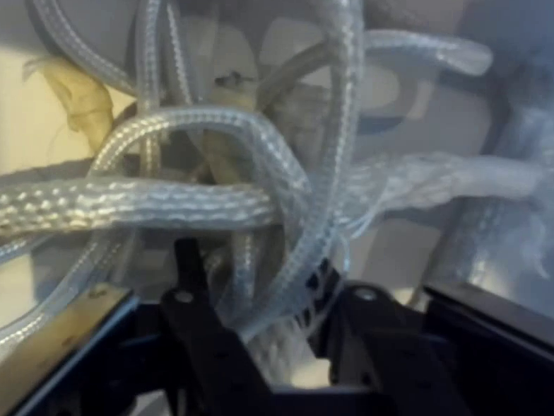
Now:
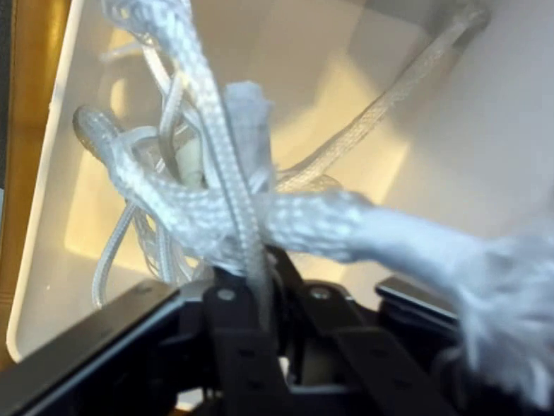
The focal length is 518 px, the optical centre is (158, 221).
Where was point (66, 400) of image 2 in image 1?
on the gripper
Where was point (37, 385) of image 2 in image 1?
on the gripper
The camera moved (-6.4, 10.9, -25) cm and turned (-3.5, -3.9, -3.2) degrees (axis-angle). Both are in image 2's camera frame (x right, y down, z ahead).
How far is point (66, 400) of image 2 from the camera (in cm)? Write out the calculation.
Match in image 1: it moves with the camera, so can't triangulate
Depth ~ 9.3 cm
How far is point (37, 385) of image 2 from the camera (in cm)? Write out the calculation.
Match in image 1: it moves with the camera, so can't triangulate
Depth ~ 9.4 cm
